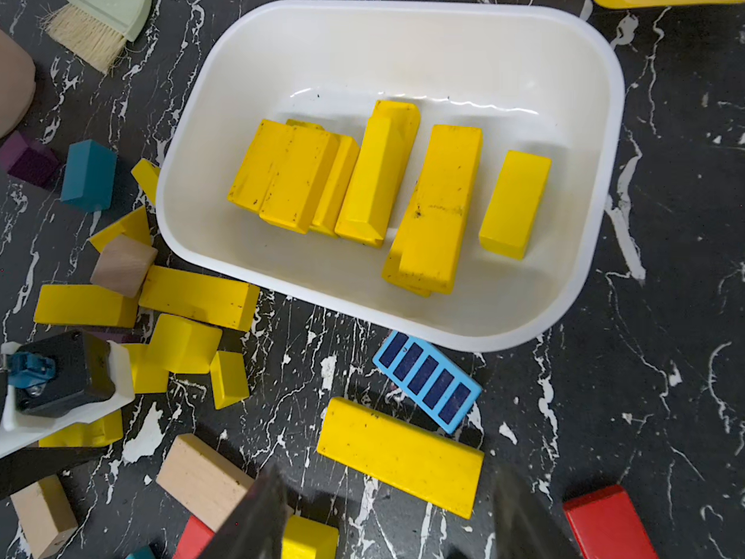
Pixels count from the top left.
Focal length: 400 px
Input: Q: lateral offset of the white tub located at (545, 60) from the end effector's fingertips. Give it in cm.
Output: For the white tub located at (545, 60): 8.3 cm right.
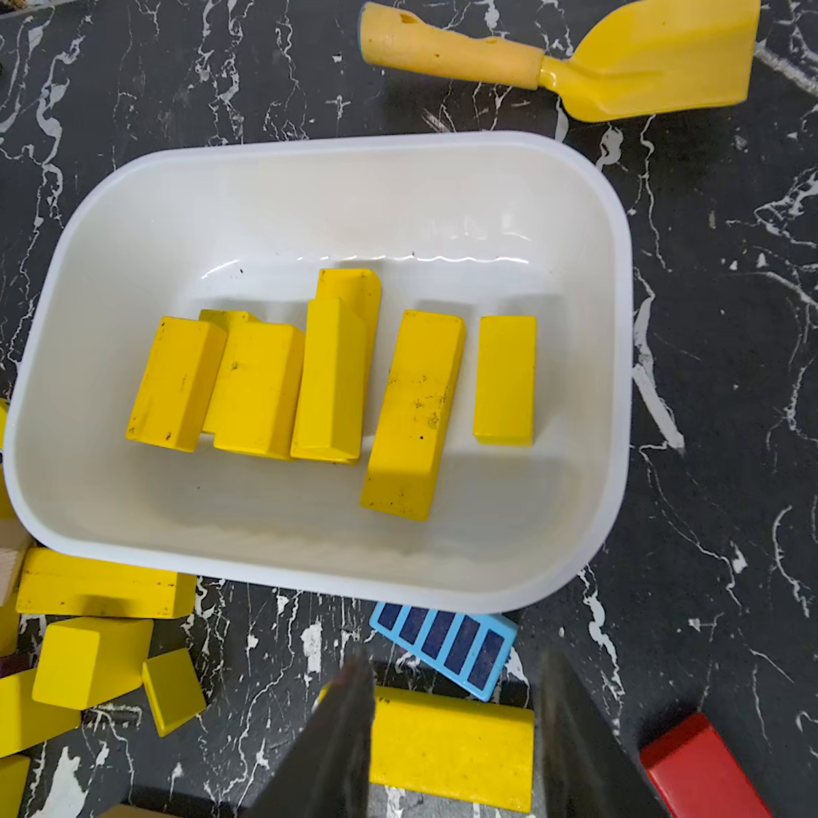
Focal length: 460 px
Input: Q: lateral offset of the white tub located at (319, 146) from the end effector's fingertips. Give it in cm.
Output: For the white tub located at (319, 146): 5.9 cm left.
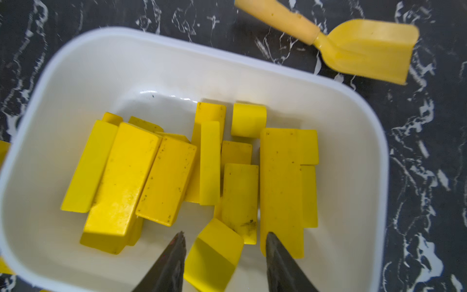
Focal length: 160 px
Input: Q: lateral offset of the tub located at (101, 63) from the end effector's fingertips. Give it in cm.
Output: For the tub located at (101, 63): 9.8 cm left.
